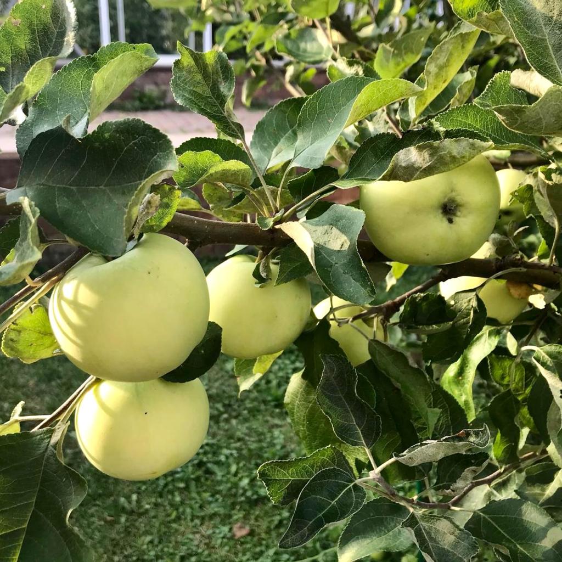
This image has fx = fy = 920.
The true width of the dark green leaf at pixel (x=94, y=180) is 0.06 m.
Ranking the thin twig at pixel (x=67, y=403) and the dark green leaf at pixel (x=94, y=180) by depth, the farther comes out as the thin twig.
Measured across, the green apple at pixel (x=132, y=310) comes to 0.07 m.
